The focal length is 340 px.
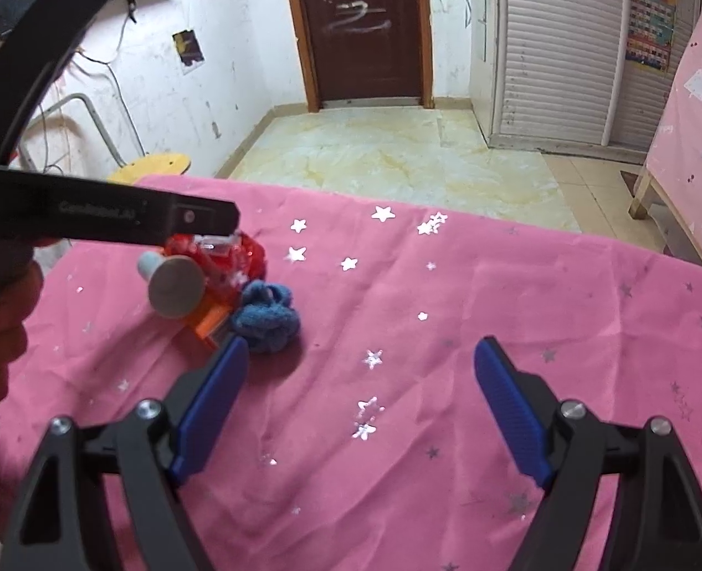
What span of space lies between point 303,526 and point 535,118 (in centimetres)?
197.0

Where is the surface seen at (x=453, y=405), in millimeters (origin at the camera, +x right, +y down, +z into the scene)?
(47, 57, 148)

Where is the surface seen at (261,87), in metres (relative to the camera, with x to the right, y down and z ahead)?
(-0.651, -1.384, 2.065)

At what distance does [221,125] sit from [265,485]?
1950 millimetres

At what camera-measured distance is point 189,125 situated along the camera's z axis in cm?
139.7

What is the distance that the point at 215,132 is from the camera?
162.1 centimetres

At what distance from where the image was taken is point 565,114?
4.641ft

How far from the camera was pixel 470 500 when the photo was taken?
0.388ft

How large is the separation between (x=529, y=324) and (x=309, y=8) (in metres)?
2.423

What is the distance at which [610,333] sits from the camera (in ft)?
0.497

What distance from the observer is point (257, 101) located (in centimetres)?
205.9

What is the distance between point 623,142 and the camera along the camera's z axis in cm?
144.8

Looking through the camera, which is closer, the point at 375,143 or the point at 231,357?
the point at 231,357

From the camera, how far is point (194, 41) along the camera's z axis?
4.114 ft

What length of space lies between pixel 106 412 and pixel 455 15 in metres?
2.394

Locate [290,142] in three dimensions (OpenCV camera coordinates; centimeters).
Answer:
(-38.7, -88.3, 197.9)

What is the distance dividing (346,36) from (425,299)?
2339 mm

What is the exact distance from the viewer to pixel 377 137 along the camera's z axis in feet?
6.179

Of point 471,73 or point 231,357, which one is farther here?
point 471,73

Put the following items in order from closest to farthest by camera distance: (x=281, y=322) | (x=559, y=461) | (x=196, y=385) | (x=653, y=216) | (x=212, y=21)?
1. (x=559, y=461)
2. (x=196, y=385)
3. (x=281, y=322)
4. (x=653, y=216)
5. (x=212, y=21)

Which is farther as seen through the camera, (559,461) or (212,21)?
(212,21)

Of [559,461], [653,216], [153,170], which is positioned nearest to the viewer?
[559,461]

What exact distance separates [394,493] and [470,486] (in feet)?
0.108
